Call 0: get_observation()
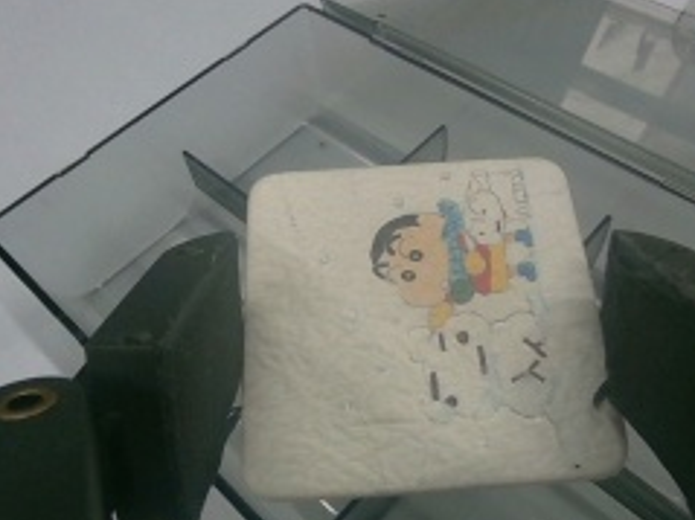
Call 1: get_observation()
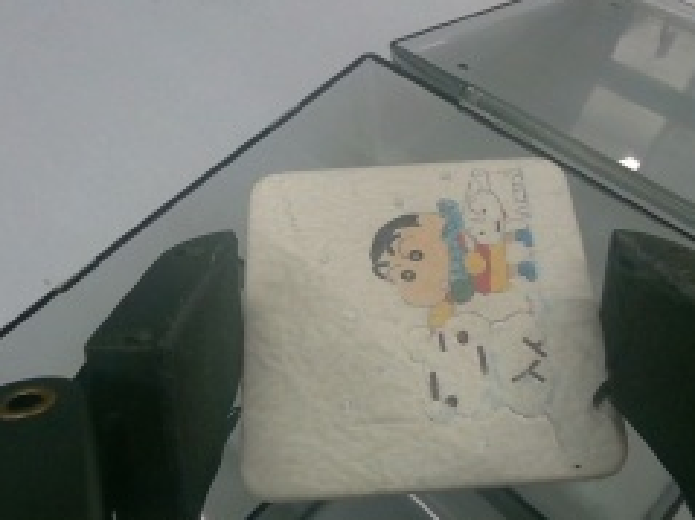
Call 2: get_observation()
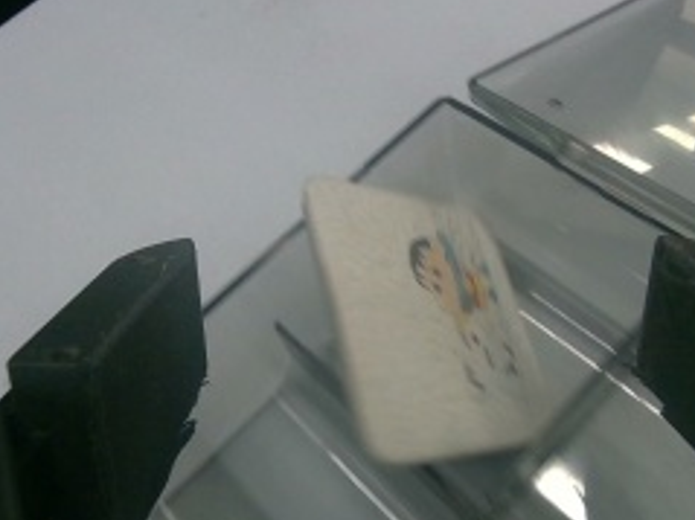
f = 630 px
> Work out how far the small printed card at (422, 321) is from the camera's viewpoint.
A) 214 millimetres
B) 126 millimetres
B)
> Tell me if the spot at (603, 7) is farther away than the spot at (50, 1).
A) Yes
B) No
B)
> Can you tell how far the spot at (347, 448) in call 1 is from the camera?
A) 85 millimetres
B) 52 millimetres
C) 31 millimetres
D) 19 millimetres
A)
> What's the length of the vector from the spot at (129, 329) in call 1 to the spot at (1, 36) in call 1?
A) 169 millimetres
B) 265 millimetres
B)
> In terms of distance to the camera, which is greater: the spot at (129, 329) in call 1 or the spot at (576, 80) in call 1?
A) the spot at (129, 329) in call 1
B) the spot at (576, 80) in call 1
B)
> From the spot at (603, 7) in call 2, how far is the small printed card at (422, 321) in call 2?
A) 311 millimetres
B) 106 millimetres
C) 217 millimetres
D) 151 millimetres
D)
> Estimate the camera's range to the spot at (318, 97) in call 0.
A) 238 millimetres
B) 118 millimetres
A)
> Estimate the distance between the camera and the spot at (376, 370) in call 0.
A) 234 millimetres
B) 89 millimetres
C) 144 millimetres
B)
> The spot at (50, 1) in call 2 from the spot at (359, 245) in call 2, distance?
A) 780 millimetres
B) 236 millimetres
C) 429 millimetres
B)
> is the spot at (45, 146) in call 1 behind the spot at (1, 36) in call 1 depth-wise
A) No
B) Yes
A)
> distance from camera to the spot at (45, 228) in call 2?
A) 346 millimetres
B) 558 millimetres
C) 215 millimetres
C)
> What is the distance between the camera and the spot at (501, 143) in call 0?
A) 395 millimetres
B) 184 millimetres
B)
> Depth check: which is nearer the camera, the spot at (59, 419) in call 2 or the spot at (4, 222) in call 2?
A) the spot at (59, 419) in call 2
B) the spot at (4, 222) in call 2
A)
